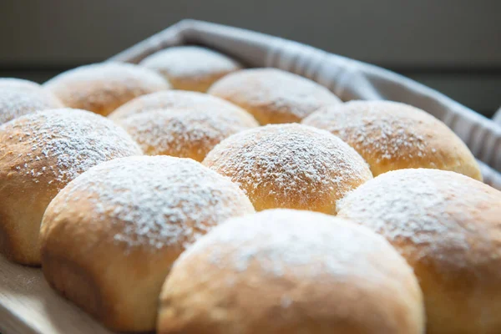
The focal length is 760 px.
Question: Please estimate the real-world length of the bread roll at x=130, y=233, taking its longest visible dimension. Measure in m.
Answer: 0.076

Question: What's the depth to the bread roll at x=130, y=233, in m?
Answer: 0.288

